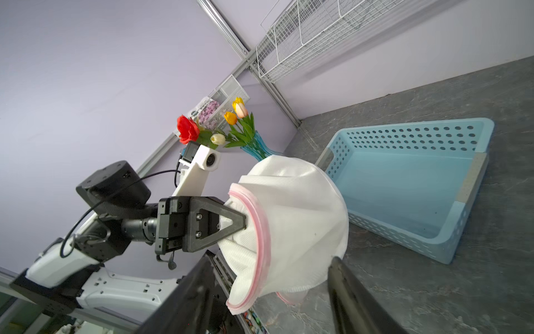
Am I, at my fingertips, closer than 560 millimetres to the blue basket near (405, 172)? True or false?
true

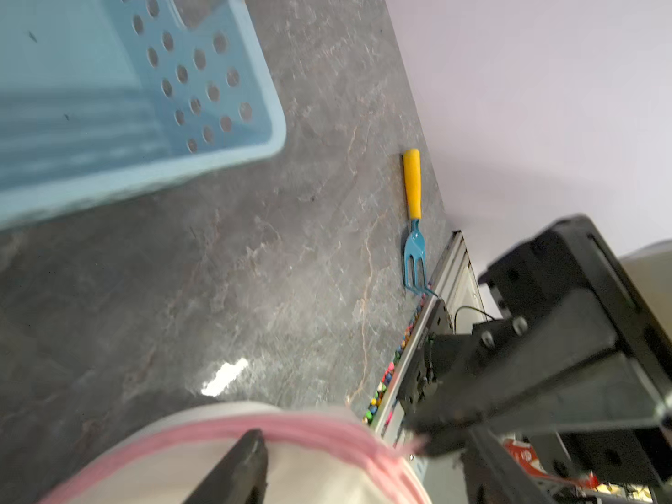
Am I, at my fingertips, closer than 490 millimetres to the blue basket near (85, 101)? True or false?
true

